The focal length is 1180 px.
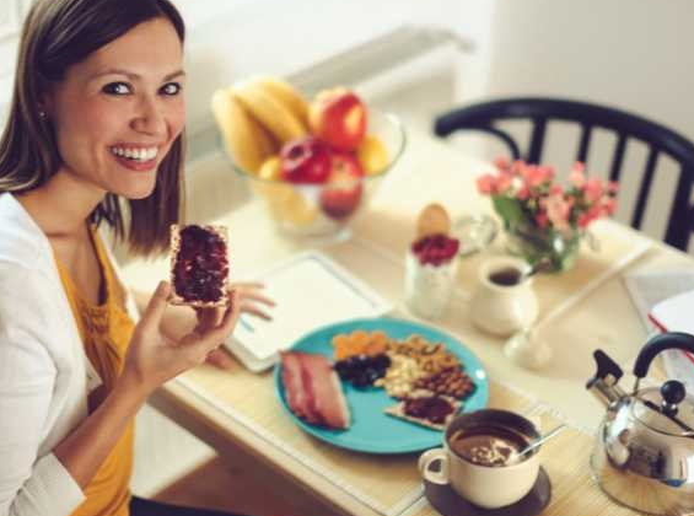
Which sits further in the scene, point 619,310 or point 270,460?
point 619,310

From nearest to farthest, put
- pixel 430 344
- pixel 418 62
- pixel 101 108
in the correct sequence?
pixel 101 108 → pixel 430 344 → pixel 418 62

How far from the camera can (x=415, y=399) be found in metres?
1.65

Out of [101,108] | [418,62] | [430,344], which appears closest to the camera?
[101,108]

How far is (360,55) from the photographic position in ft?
8.27

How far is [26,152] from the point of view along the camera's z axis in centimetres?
144

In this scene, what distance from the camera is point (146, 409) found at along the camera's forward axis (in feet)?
7.74

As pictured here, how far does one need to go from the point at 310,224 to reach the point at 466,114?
50 centimetres

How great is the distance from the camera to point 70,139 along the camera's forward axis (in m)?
1.43

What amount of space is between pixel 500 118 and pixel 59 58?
114 centimetres

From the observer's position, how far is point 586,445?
1.61m

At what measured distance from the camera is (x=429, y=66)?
8.82 ft

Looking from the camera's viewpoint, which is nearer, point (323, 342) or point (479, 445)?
point (479, 445)

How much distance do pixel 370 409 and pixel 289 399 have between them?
0.37 ft

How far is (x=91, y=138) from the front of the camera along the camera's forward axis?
4.67 ft

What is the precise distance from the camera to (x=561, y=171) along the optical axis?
291 centimetres

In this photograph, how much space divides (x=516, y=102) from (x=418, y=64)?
1.30ft

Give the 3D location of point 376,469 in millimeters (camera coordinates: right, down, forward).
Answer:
(39, 279, 1553)

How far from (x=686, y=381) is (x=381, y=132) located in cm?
71

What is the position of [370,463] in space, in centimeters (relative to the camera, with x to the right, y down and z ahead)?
(3, 27, 156)

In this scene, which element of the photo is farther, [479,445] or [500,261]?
[500,261]

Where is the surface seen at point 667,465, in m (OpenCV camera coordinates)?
(0.40, 0.26, 1.46)

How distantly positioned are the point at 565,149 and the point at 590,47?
28 cm
